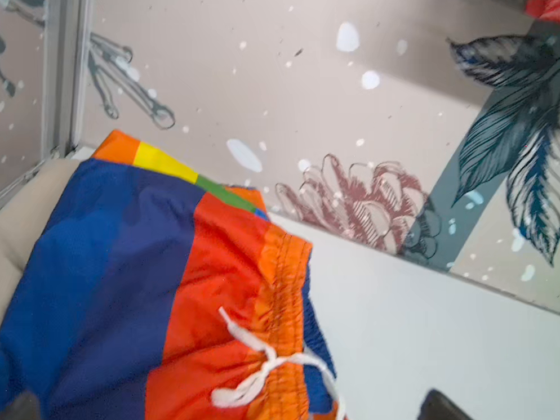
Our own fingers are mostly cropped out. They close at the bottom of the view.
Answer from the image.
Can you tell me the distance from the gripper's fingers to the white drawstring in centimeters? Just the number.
17.0
